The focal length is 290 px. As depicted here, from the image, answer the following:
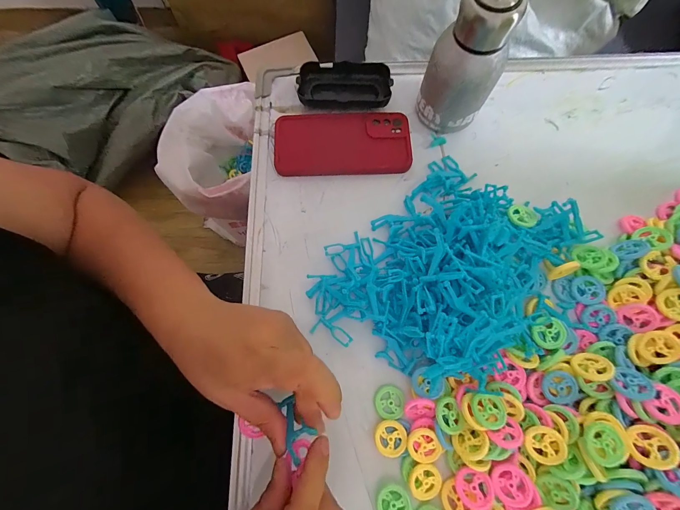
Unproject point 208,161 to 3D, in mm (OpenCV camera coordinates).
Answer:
(-257, -183, 568)

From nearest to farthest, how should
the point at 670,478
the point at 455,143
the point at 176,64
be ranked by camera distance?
the point at 670,478, the point at 455,143, the point at 176,64

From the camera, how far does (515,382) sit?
0.884ft

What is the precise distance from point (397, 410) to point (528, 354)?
134 mm

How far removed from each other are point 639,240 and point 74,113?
1.214m

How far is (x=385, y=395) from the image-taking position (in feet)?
0.919

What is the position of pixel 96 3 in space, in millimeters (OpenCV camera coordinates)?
(-754, -776, 896)

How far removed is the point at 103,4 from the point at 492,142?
1223 mm

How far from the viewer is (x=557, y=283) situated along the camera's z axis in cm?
31.1

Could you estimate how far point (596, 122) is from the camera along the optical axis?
359 millimetres

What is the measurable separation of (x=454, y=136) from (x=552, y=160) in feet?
0.400

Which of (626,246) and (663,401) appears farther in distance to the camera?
(626,246)

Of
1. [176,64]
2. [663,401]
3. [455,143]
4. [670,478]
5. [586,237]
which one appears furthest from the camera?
[176,64]

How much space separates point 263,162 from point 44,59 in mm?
963

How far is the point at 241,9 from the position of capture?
35.66 inches

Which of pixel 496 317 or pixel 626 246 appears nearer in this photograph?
pixel 496 317

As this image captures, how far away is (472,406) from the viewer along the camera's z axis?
0.843 ft

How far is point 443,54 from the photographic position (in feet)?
0.917

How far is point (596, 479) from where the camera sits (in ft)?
0.747

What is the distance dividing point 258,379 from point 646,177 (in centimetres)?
47.2

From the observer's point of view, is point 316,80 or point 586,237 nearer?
point 586,237

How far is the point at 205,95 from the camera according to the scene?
1.908ft

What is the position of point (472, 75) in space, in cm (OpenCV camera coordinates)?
(12.8, -17.3, 28.0)
